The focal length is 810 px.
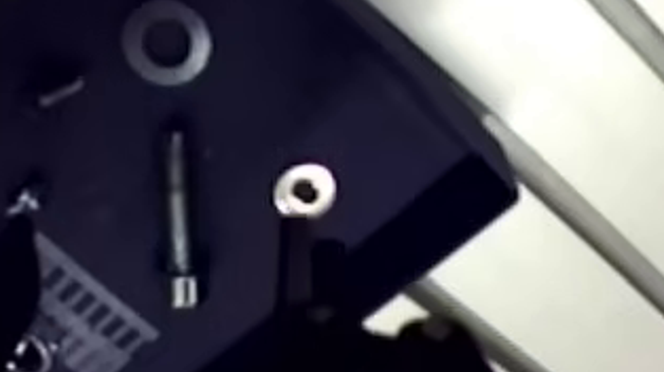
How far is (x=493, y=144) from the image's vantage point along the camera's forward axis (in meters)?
0.205

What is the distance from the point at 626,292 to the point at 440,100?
102 millimetres

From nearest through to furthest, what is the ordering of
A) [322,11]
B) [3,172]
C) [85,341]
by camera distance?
[322,11]
[3,172]
[85,341]

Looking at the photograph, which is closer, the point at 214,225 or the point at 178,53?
the point at 178,53

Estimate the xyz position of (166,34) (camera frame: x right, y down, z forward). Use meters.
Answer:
(-0.043, -0.039, 0.205)

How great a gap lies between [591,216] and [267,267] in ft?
0.324

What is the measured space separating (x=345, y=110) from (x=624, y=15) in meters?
0.082

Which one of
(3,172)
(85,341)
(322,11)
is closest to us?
(322,11)

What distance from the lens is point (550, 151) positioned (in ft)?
0.733

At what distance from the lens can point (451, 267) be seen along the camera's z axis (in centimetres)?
24.1

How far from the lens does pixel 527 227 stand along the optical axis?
9.26 inches

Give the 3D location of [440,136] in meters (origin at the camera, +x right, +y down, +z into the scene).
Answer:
(0.029, -0.013, 0.217)

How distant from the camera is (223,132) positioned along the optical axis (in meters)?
0.218

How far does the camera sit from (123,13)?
0.665 feet

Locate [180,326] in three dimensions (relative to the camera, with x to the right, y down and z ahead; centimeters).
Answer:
(-4.6, 4.4, 24.5)

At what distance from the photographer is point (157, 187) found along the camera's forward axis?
0.740ft

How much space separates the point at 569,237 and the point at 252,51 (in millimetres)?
109

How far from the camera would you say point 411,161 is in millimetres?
221

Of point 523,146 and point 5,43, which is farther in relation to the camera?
point 523,146

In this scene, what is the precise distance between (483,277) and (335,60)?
0.083m

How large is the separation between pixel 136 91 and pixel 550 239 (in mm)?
127

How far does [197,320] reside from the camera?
244 mm

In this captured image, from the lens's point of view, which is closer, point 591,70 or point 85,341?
point 591,70
